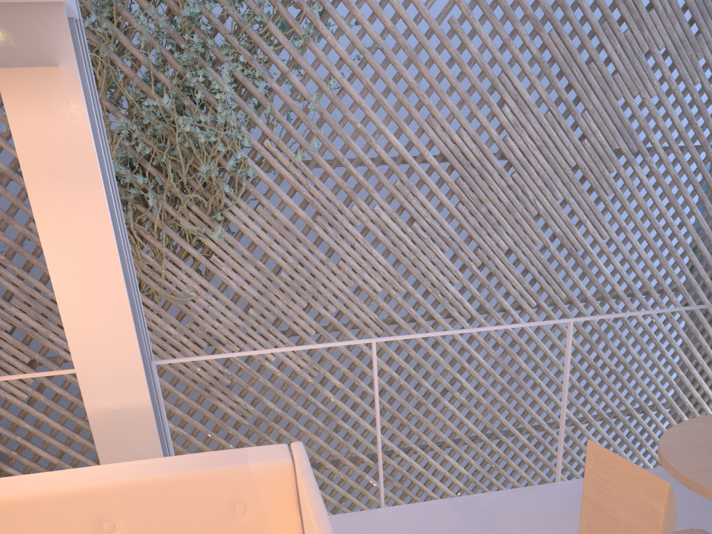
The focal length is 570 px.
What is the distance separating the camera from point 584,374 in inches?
142

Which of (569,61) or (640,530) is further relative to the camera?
(569,61)

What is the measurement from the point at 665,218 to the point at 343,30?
6.85ft

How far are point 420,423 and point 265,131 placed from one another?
168 centimetres

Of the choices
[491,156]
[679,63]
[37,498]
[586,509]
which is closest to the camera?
[586,509]

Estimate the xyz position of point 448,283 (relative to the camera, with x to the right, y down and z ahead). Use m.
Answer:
(0.50, 0.09, 3.32)

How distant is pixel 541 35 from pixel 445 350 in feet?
5.07

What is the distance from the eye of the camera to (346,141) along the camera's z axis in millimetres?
3141

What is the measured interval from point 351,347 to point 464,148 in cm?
112

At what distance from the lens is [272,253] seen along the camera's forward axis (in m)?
3.03

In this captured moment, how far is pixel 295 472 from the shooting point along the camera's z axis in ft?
3.52

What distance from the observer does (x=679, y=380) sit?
4083 millimetres

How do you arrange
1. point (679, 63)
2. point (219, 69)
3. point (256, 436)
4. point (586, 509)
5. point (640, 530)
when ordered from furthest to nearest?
point (256, 436) → point (679, 63) → point (219, 69) → point (586, 509) → point (640, 530)

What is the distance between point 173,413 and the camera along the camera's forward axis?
2934mm

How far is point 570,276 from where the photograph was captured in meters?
3.56

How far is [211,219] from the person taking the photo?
9.67ft

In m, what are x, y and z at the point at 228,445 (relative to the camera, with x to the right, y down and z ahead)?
(-0.68, 0.90, 2.96)

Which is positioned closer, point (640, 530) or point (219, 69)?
point (640, 530)

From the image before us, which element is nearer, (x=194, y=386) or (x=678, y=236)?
(x=194, y=386)

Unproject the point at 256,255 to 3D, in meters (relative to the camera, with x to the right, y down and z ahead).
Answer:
(-0.70, -0.06, 4.35)

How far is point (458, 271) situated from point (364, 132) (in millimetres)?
821

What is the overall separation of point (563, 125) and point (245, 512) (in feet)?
9.88

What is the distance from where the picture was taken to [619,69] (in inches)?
141
